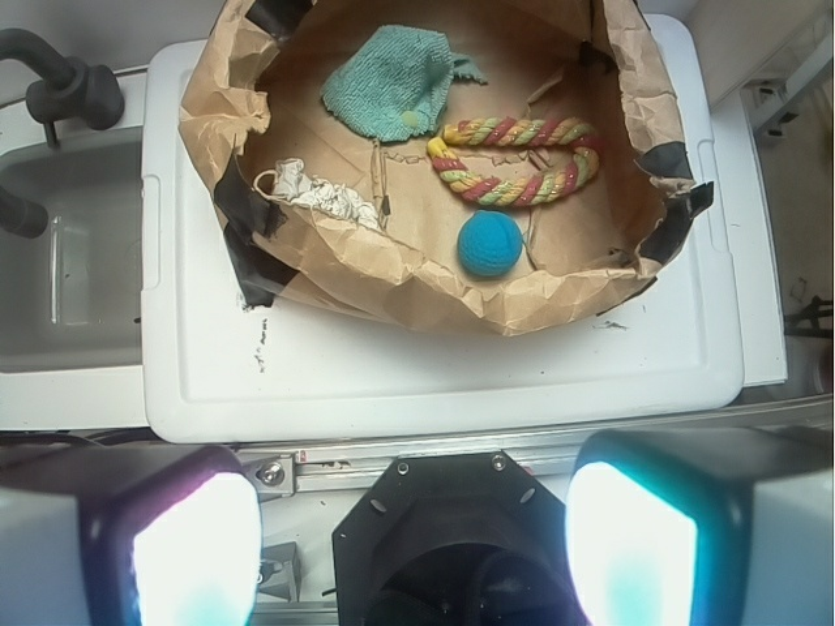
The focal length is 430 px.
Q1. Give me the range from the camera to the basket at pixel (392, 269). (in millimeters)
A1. The camera is 182 millimeters from the basket at pixel (392, 269).

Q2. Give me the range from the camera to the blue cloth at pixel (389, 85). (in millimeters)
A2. The camera is 277 millimeters from the blue cloth at pixel (389, 85).

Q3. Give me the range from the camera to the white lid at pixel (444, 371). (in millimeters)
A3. The camera is 281 millimeters from the white lid at pixel (444, 371).

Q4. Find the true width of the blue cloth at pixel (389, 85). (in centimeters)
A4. 8.2 centimeters, roughly.

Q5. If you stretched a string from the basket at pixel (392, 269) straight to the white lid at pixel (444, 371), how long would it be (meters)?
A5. 0.118 meters

